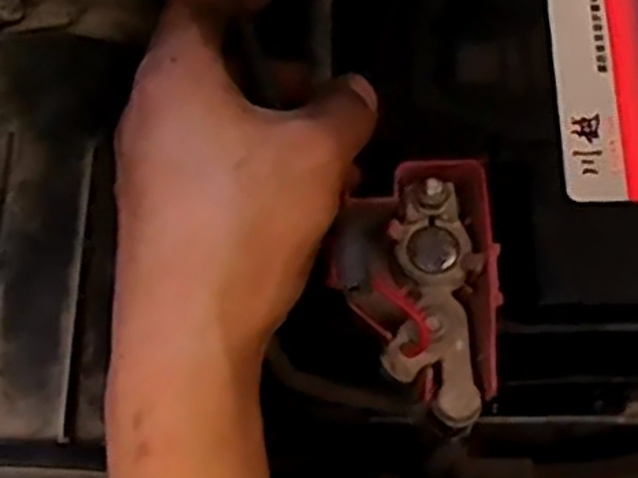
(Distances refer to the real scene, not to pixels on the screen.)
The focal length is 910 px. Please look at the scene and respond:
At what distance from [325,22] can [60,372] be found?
156 mm

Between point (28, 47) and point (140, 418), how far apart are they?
160 millimetres

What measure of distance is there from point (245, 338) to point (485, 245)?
102 mm

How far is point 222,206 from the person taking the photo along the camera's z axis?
23.3cm

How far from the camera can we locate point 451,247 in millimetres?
301

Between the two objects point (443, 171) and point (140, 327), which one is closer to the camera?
point (140, 327)

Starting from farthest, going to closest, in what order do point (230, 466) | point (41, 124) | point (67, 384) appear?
1. point (41, 124)
2. point (67, 384)
3. point (230, 466)

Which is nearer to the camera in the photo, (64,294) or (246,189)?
(246,189)

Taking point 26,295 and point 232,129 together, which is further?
point 26,295

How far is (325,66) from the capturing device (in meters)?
0.325

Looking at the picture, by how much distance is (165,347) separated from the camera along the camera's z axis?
0.724 feet

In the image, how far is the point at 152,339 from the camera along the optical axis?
223 millimetres

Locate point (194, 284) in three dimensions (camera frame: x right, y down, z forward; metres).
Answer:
(-0.031, 0.011, 0.226)

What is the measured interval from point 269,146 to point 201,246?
0.115 feet

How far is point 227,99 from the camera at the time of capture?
0.254 metres

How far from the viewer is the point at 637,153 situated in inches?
12.07

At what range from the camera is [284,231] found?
9.33 inches

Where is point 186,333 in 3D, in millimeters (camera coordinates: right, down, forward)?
(-32, 23, 221)

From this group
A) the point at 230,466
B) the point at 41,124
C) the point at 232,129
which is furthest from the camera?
the point at 41,124

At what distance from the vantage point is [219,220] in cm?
23.1

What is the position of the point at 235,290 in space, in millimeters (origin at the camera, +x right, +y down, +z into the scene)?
(-21, 13, 226)

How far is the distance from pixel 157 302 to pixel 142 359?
15 millimetres
